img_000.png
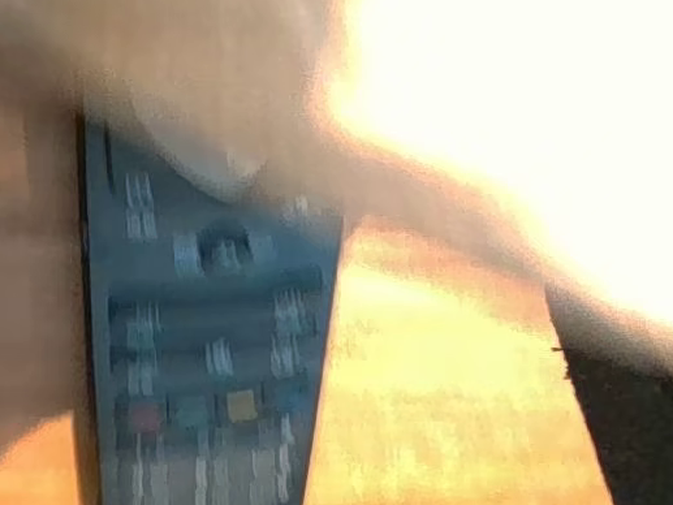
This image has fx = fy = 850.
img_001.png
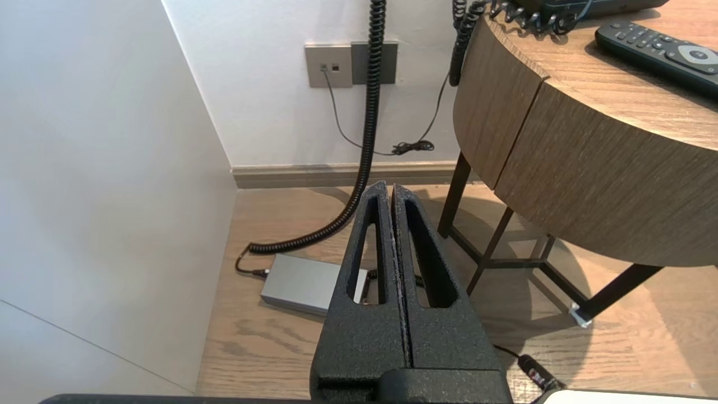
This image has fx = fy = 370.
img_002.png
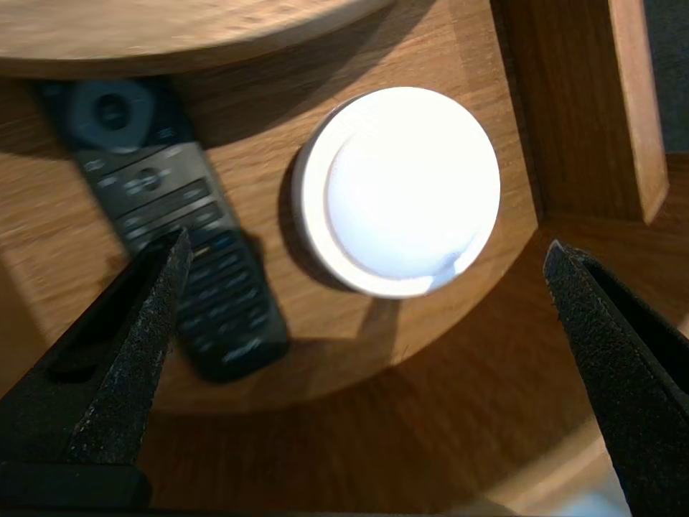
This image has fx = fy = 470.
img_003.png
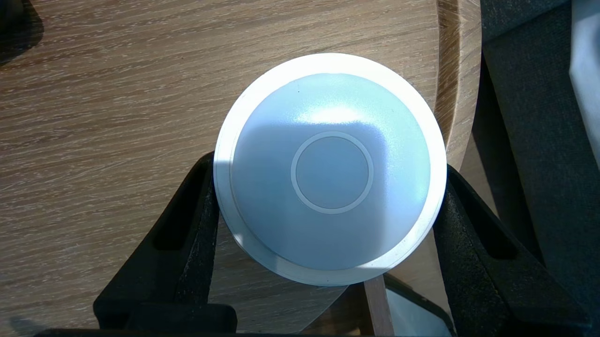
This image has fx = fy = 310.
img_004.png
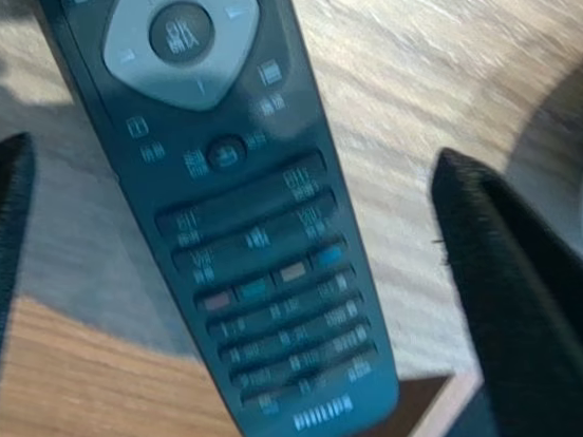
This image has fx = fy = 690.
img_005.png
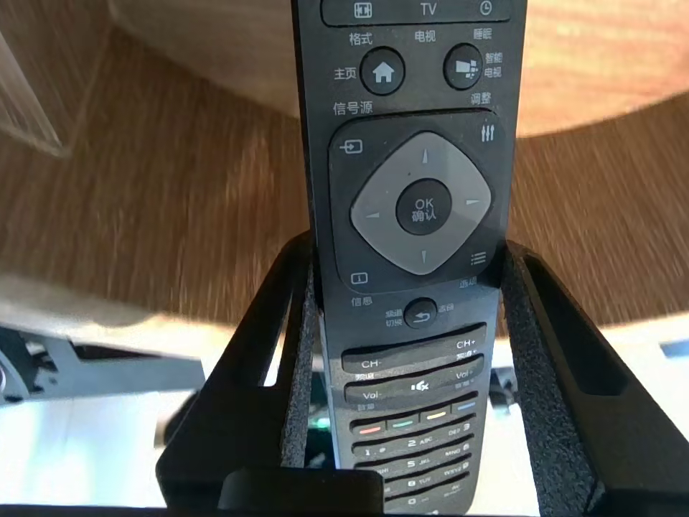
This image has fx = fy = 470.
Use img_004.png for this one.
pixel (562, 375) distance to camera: 8.5 centimetres
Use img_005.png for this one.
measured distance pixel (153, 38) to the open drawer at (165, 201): 6.8 centimetres
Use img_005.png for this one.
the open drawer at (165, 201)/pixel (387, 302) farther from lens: The open drawer at (165, 201)
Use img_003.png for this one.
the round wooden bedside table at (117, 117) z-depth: 16.0 centimetres
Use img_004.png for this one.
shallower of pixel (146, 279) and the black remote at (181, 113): The black remote at (181, 113)
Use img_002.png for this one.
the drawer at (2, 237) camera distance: 19.6 centimetres
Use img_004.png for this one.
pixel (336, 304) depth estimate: 17.2 centimetres
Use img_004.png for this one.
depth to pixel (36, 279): 16.9 centimetres
